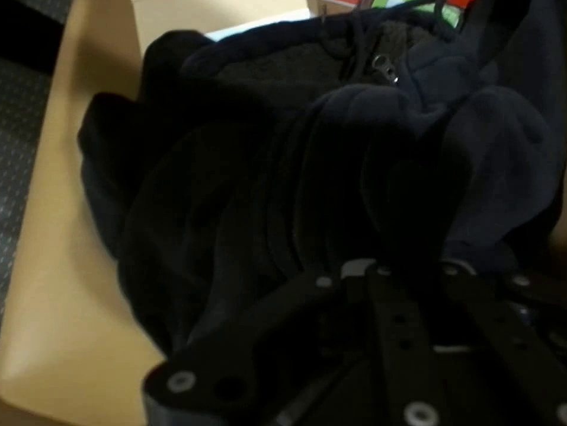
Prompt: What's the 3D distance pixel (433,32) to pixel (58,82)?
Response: Somewhere around 39.7 cm.

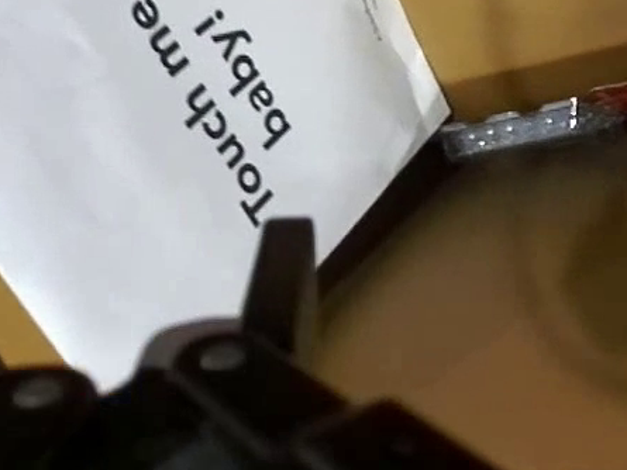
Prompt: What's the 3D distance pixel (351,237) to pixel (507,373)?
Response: Somewhere around 17.7 cm.

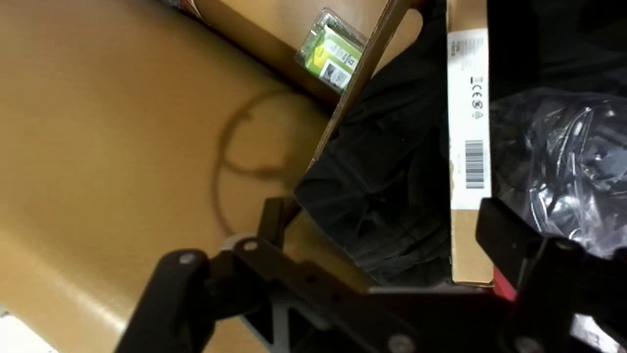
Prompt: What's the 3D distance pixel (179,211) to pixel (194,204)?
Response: Somewhere around 1.8 cm.

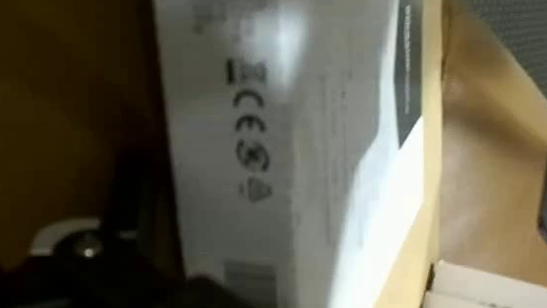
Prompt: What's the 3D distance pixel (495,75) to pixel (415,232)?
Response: Somewhere around 16.2 cm.

